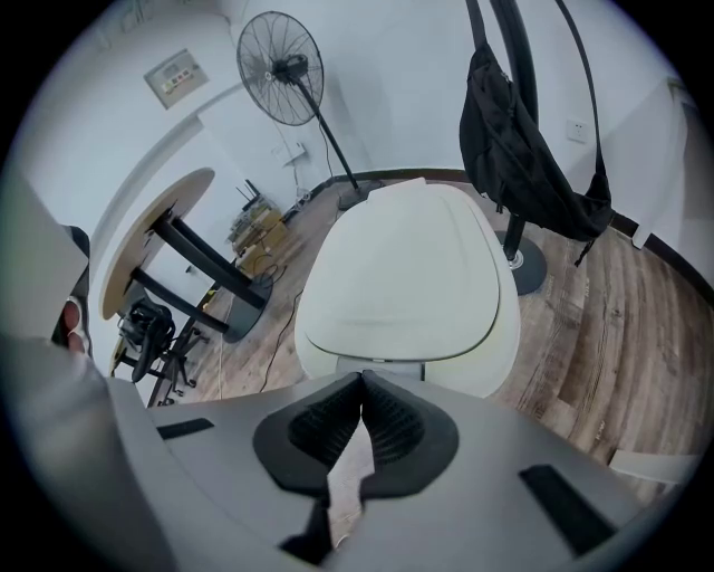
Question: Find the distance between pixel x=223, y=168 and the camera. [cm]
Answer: ~117.7 cm

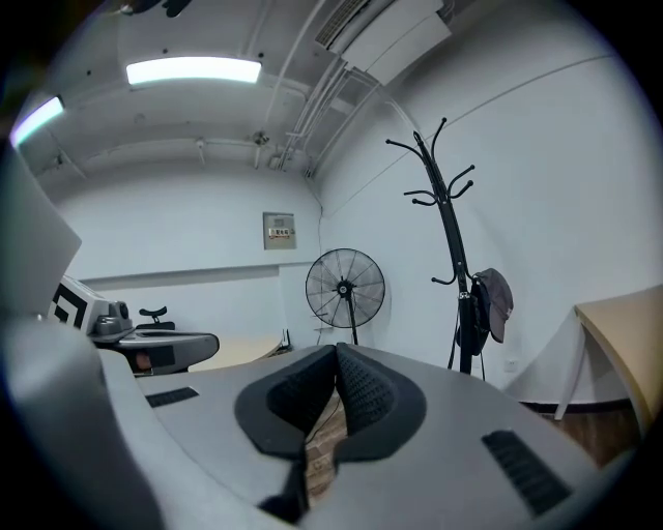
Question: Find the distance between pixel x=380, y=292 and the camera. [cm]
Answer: ~143.3 cm

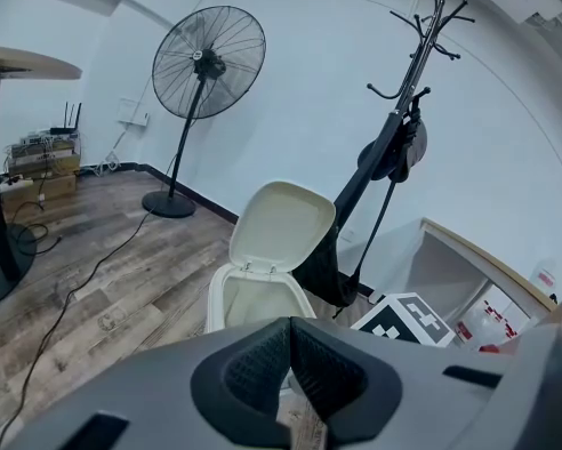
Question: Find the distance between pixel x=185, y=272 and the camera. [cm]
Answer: ~78.7 cm

